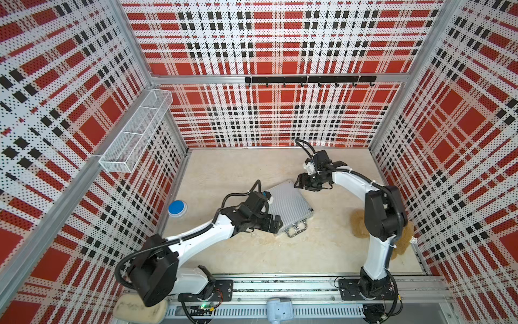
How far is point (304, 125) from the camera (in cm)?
117.6
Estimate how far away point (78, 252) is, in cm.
58.1
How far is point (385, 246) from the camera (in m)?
0.554
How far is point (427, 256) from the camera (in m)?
0.849
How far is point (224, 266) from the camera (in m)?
0.818
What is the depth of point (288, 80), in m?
0.899
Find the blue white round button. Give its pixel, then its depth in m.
(176, 209), 0.943 m
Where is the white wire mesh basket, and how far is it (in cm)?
(122, 155), 69.1 cm
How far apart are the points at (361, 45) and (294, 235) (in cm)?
85.3
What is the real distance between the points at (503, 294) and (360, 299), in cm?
39.5
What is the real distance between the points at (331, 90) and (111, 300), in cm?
124.7
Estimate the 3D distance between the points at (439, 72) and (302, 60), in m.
0.541
